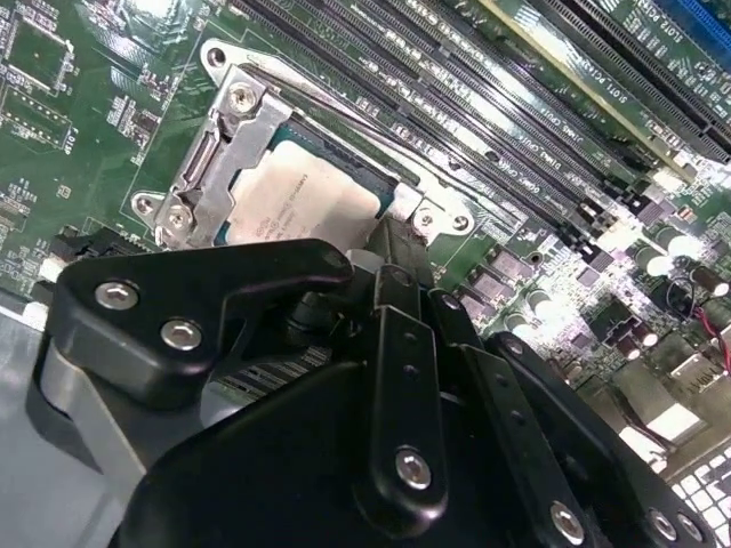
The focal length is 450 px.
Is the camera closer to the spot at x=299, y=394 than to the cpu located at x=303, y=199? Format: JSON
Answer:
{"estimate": true}
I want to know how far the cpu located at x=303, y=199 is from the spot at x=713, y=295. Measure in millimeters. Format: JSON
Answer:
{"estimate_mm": 149}
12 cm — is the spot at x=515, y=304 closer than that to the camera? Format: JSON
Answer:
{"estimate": false}
